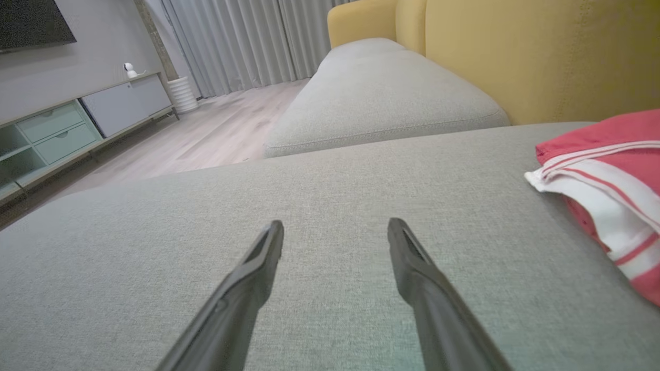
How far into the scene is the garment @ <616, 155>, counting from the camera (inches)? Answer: 7.0 inches
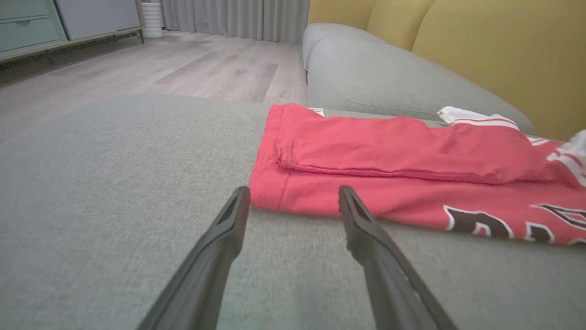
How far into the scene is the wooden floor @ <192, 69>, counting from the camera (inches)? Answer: 67.2 inches
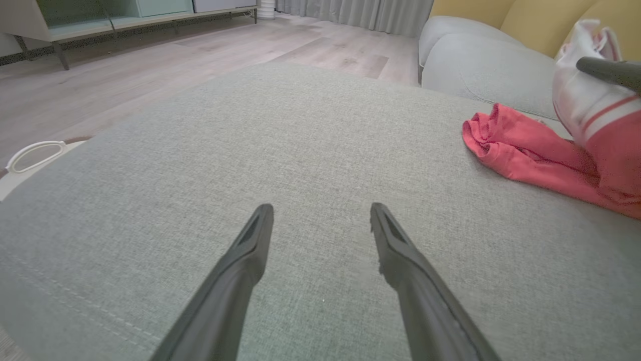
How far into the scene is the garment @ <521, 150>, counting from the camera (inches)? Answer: 9.3 inches
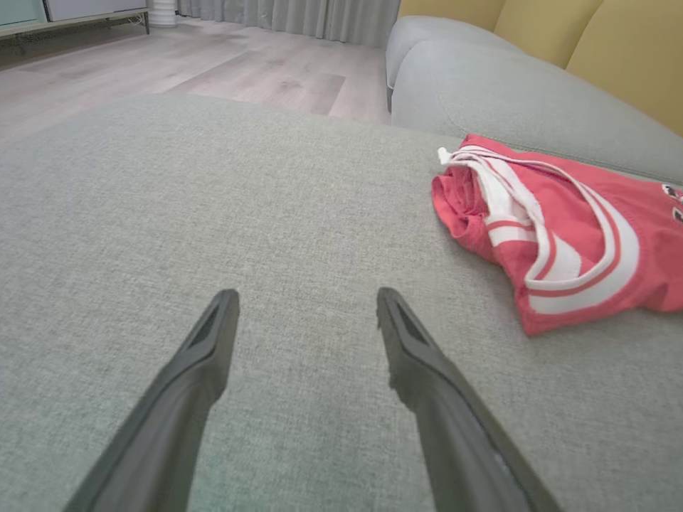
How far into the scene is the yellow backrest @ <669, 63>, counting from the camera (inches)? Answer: 36.1 inches
